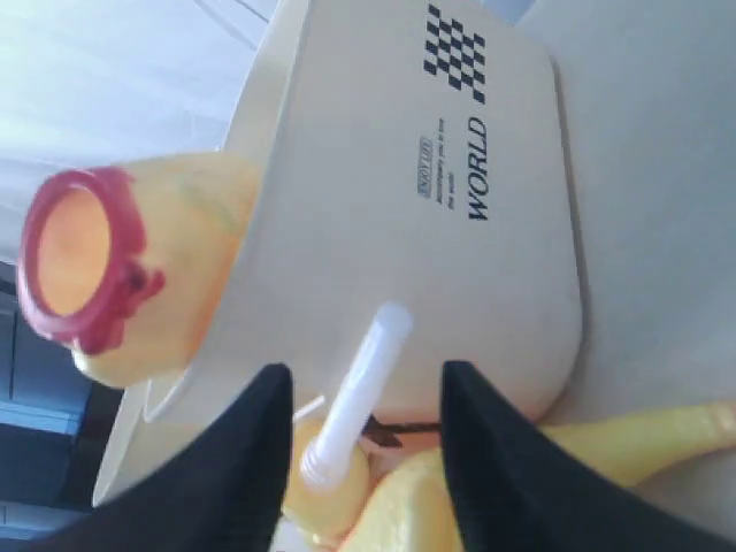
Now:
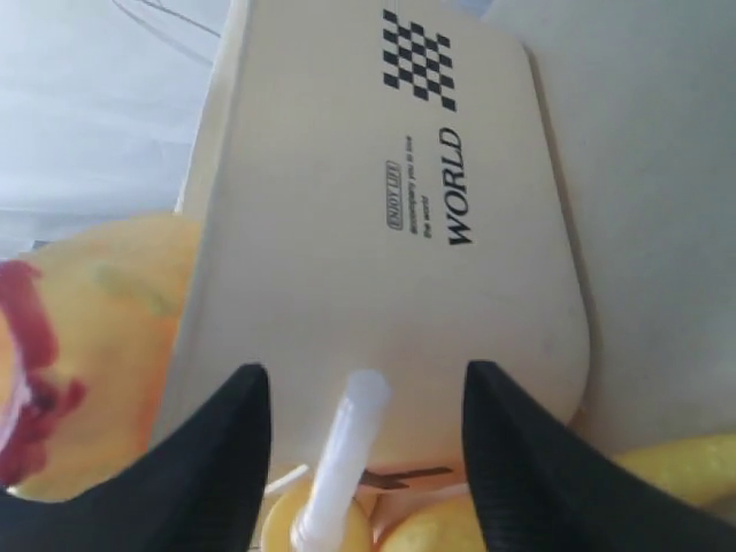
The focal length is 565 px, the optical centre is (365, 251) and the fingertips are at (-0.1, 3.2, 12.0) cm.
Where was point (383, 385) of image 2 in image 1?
[407, 316]
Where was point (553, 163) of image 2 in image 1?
[566, 166]
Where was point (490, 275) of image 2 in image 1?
[500, 250]
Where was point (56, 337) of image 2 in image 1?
[146, 233]
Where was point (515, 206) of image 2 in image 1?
[529, 196]
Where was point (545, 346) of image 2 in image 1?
[543, 321]
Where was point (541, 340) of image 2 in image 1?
[539, 315]
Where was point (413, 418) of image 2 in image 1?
[422, 364]
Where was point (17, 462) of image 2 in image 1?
[103, 333]
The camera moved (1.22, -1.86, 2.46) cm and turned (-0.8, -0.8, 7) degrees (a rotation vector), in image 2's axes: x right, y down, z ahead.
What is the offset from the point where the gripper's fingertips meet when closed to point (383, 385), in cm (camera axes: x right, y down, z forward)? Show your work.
Same point in image 1: (407, 316)
Lens distortion: small
With the camera's turn undone = (407, 316) rotated by (0.8, 0.8, -7) degrees = (422, 302)
Shift in y = 302 - 385 = -83 px
Pixels from centre = 302 - 251 = 51 px
Depth = (focal length · move down - pixels from centre · move ahead) / shift = (565 · (-1.86) - 51 · 2.46) / (-83) = (-1050.9 - 125.46) / (-83) = -1176.36 / (-83) = 14.2 cm
Right of the camera = (x - centre x) · depth / focal length = (383 - 365) · 14.2 / 565 = 0.5 cm
Down from the camera = (y - centre y) · depth / focal length = (385 - 251) · 14.2 / 565 = 3.4 cm
Offset = (right, down, depth) - fingertips = (0.5, 3.4, 14.2) - (-0.1, 3.2, 12.0) = (0.6, 0.2, 2.2) cm
Would closing now pinch that exact spot? no
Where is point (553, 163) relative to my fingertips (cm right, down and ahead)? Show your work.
Same point in image 1: (566, 166)
Lens distortion: small
With the camera's turn undone = (566, 166) rotated by (0.8, 0.8, -7) degrees = (563, 133)
Shift in y = 133 - 163 = -30 px
Pixels from centre = 133 - 251 = -118 px
Depth = (focal length · move down - pixels from centre · move ahead) / shift = (565 · (-1.86) - (-118) · 2.46) / (-30) = (-1050.9 - (-290.28)) / (-30) = -760.62 / (-30) = 25.4 cm
Right of the camera = (x - centre x) · depth / focal length = (553 - 365) · 25.4 / 565 = 8.5 cm
Down from the camera = (y - centre y) · depth / focal length = (163 - 251) · 25.4 / 565 = -4.0 cm
Offset = (right, down, depth) - fingertips = (8.5, -4.0, 25.4) - (-0.1, 3.2, 12.0) = (8.6, -7.2, 13.4) cm
Would closing now pinch that exact spot? no
